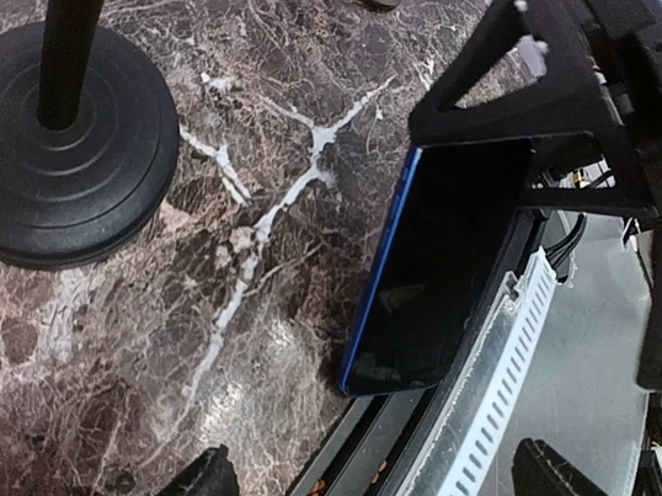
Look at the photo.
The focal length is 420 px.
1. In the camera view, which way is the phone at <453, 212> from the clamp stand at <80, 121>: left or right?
right
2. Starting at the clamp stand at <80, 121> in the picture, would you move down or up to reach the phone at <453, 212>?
down
